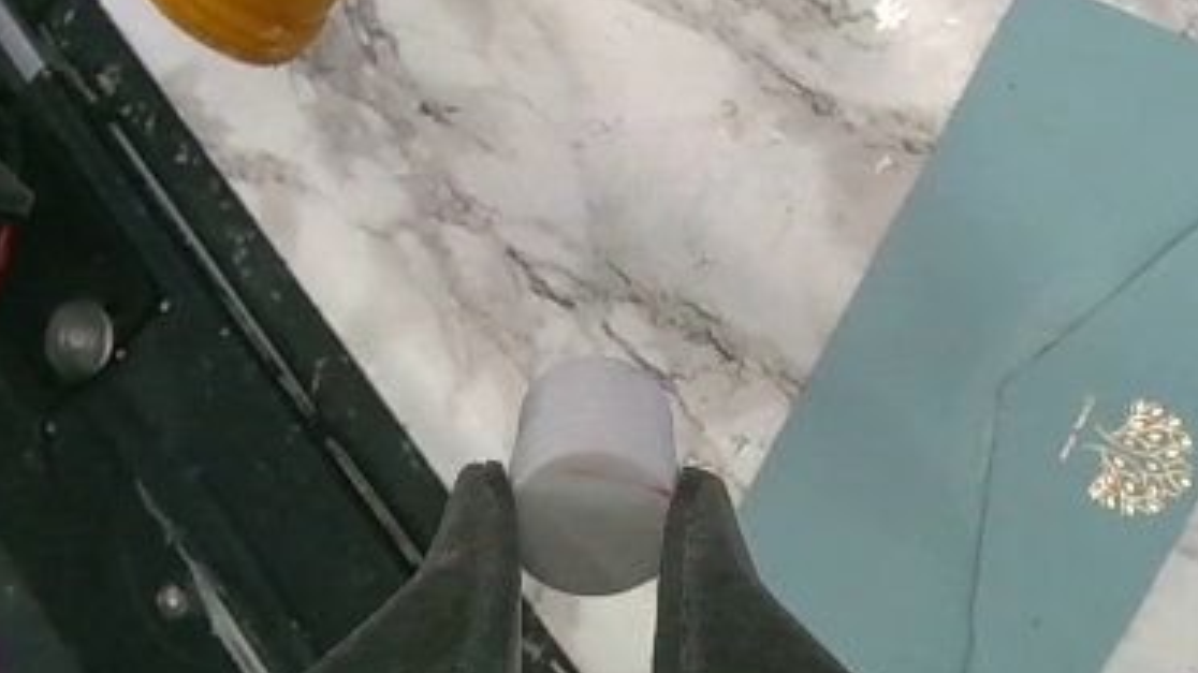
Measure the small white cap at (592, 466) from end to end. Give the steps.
True size ≈ 2.7 cm
Edge pixels: (592, 359), (592, 594)
Size in pixels = 594 − 359 = 235 px
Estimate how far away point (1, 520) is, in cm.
46.6
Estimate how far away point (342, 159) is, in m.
0.434
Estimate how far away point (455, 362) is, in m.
0.415
